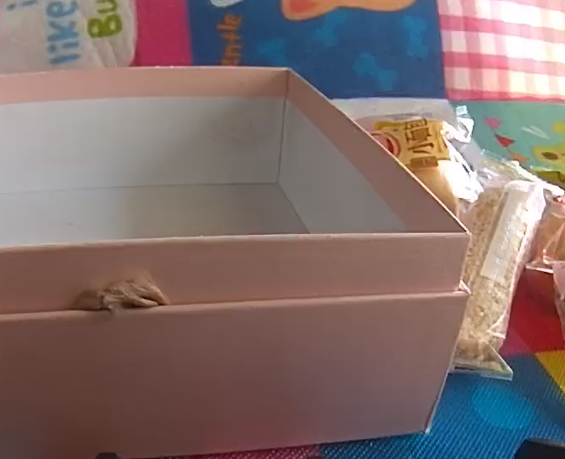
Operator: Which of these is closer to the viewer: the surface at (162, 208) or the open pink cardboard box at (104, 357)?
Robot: the open pink cardboard box at (104, 357)
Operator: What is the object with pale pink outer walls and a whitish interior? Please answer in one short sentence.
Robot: It is an open box.
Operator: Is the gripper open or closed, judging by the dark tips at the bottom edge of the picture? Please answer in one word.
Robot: Open
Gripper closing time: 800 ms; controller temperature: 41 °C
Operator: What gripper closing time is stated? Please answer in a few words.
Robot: 800 ms
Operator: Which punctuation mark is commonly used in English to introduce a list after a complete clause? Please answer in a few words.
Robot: The colon
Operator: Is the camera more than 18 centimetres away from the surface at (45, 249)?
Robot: no
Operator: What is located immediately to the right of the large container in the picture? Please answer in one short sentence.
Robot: There are food items in clear plastic packaging.
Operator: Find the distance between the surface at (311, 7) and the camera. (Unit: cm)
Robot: about 45.7 centimetres
